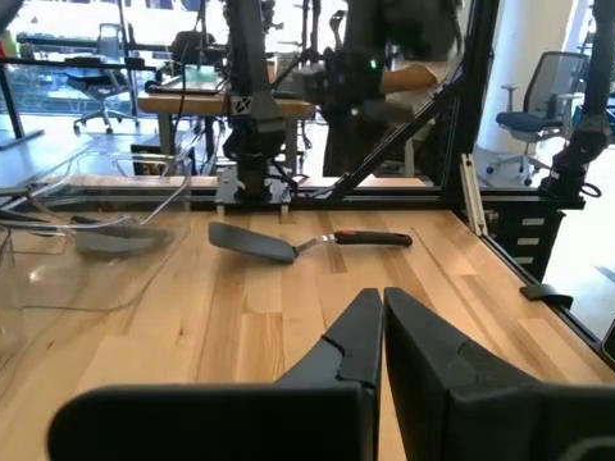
What's the depth to the point at column 269, row 163?
(a) 723 mm
(b) 1505 mm
(a)

What's the depth to the point at column 300, row 325?
(a) 442 mm
(b) 908 mm
(a)

Guess how far the point at column 8, row 402 is from the lens.
(a) 352 mm
(b) 731 mm
(a)

how far away is the point at column 417, row 245 from the camera in this shot
(a) 615 mm
(b) 322 mm
(a)

Estimate the extra distance from the camera to the point at column 50, row 80 compared with the point at column 141, row 100.
(a) 4765 mm
(b) 2169 mm
(b)

